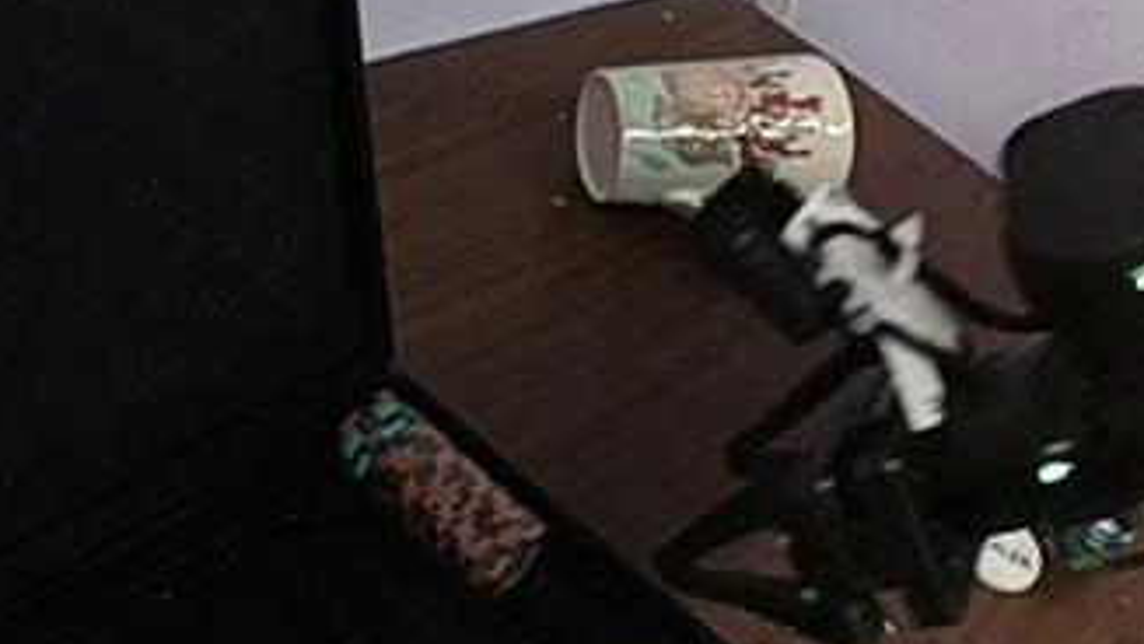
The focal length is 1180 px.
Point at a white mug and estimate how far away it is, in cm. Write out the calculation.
Pixel: (666, 127)
Endpoints: (579, 145), (851, 125)
Apparent span = √((851 - 579)² + (145 - 125)²) = 273 px
Real span ≈ 15.4 cm
Depth = focal length · real span / apparent span = 1180 · 15.4 / 273 = 66.6 cm
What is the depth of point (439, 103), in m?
0.718
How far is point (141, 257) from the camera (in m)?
0.402
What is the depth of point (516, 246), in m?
0.623
